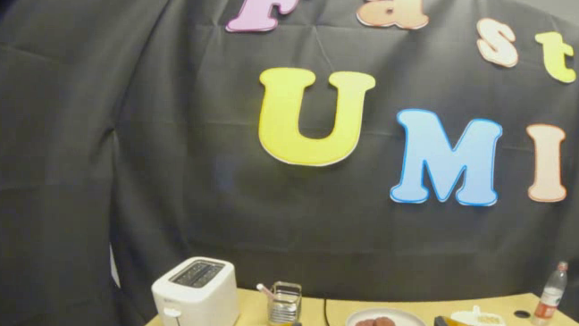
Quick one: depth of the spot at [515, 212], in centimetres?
It's roughly 72.7 centimetres from the lens.
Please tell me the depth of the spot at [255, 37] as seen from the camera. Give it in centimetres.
The spot at [255, 37] sits about 88.9 centimetres away.
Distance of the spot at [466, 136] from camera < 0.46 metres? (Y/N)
N
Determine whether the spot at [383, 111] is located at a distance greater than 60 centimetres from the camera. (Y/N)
Y
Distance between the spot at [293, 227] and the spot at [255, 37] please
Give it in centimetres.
71.2 centimetres
